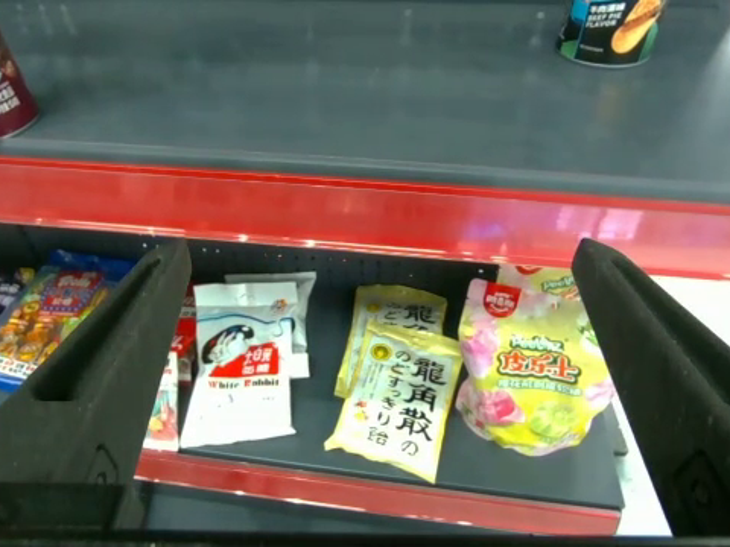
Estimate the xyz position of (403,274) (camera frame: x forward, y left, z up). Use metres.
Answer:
(0.763, -0.058, -0.002)

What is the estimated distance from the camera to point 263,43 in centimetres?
40.7

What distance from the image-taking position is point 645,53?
0.368 m

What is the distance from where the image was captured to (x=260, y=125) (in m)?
0.298

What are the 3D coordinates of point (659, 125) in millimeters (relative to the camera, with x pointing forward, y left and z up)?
(302, -172, 87)

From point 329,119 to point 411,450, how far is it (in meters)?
0.414

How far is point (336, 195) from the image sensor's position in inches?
10.32

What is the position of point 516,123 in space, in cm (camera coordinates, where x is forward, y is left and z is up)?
(30.2, -9.0, 8.9)

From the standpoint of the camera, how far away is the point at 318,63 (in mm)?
376

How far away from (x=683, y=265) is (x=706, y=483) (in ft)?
0.709

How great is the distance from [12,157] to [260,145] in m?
0.142

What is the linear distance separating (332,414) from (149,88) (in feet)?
1.420

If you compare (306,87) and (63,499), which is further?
(306,87)

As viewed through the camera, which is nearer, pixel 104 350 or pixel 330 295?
pixel 104 350

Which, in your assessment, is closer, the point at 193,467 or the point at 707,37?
the point at 707,37

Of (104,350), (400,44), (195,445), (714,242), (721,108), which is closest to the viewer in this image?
(104,350)

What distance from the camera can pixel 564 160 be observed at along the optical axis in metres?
0.270

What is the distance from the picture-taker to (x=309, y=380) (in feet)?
2.166

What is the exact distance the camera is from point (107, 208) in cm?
27.5

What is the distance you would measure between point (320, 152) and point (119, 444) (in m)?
0.214

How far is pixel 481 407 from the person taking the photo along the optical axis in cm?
58.1

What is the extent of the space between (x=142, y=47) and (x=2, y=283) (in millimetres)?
568

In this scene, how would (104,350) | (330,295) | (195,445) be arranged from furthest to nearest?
(330,295)
(195,445)
(104,350)
